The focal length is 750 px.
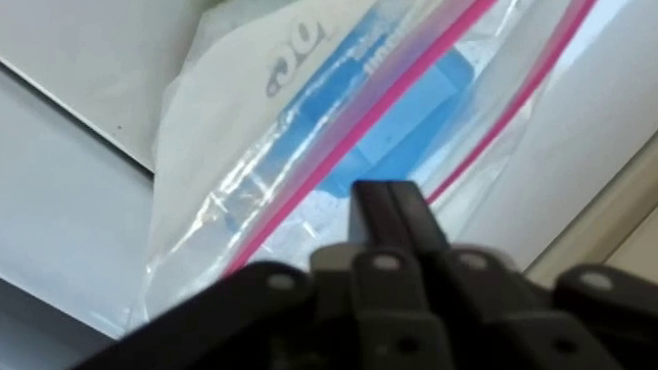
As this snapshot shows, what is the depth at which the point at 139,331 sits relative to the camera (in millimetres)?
106

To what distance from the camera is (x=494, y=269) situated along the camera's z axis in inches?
5.12

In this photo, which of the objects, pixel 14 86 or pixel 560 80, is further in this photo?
pixel 560 80

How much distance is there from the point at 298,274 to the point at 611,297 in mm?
48

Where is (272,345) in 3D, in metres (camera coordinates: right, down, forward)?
(-0.009, 0.025, 0.116)

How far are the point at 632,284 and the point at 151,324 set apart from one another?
0.076 meters

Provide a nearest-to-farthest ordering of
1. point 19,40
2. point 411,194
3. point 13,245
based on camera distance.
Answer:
point 411,194
point 19,40
point 13,245

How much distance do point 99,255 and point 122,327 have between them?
4.8cm

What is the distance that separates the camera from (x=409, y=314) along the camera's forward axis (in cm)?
10.8

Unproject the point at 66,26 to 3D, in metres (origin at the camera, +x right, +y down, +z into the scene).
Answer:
(-0.116, -0.070, 0.318)

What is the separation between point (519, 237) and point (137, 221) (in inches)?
10.08

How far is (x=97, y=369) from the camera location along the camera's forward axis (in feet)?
0.317

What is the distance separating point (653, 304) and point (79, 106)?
0.909ft

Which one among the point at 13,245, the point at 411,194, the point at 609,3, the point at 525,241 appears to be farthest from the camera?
the point at 525,241

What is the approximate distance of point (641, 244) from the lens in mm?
520

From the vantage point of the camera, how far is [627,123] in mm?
499

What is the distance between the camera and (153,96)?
35.1 centimetres

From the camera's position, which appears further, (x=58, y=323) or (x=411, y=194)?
(x=58, y=323)

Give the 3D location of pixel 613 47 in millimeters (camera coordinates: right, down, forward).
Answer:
(167, -82, 463)

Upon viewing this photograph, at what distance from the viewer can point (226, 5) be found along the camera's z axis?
33.0 cm

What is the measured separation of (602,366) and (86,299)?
0.327m

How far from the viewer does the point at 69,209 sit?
0.357 m

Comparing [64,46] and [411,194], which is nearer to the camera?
[411,194]
